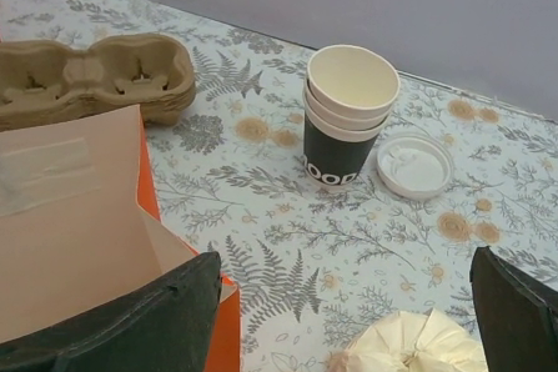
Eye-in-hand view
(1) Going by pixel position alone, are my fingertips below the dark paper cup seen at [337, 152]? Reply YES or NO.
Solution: YES
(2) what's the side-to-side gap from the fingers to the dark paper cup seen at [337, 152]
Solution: Left: 1.2 centimeters
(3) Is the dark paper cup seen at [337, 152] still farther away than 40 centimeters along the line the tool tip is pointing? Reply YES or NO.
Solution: NO
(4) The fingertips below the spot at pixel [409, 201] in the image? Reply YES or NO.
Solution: YES
